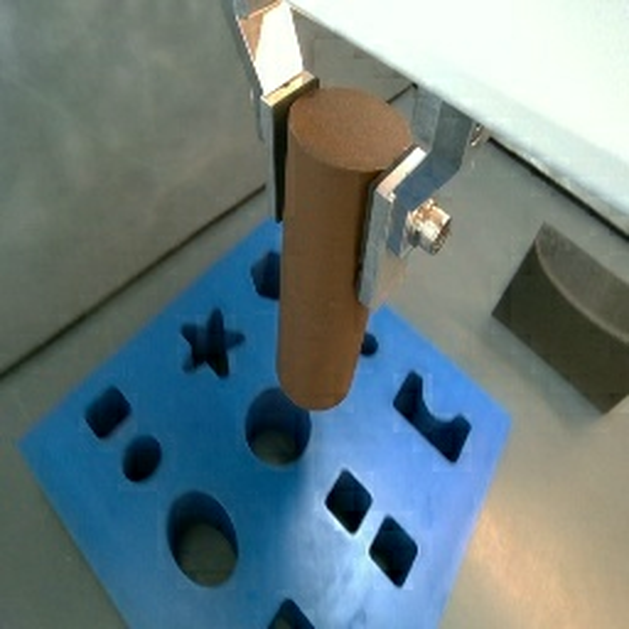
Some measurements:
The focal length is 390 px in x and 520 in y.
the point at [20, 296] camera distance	29cm
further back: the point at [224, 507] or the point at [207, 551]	The point at [207, 551]
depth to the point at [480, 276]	42cm
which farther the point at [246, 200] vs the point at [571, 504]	The point at [246, 200]
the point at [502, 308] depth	38cm
